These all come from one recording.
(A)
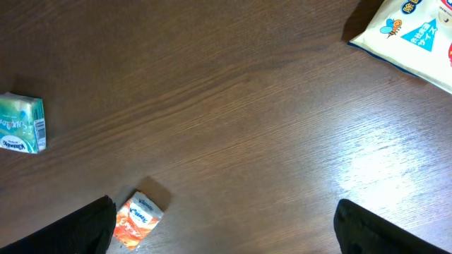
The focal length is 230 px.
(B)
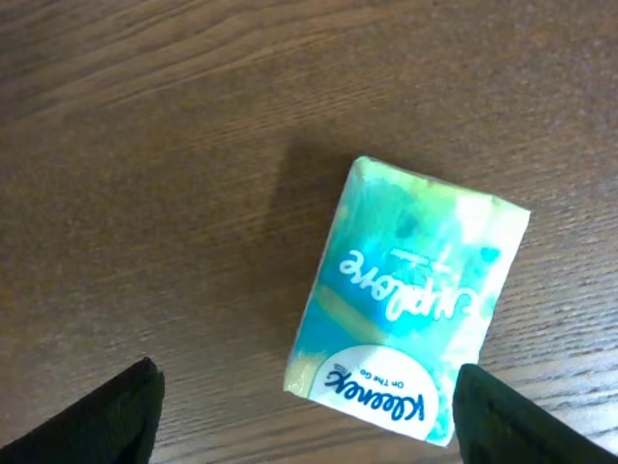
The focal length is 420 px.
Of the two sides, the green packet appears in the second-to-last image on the left.
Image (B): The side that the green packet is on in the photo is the right.
